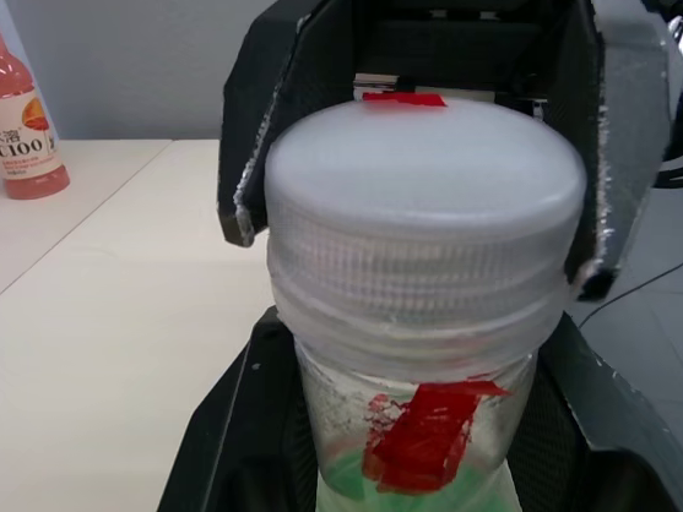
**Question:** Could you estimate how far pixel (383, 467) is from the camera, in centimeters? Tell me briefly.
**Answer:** The distance between the lens and pixel (383, 467) is 6.2 centimeters.

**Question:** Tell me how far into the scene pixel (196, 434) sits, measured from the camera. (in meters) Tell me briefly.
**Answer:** The distance between the lens and pixel (196, 434) is 0.060 meters.

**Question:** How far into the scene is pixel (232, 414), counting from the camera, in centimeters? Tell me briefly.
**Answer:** The distance from the camera to pixel (232, 414) is 6.1 centimeters.

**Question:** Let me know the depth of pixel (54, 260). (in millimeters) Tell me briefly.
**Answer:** Looking through the camera, pixel (54, 260) is about 409 millimeters away.

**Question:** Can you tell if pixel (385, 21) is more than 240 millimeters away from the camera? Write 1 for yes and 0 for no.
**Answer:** 0

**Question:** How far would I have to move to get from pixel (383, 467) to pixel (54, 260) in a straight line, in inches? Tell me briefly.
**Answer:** Going straight from pixel (383, 467) to pixel (54, 260) covers 16.8 inches.

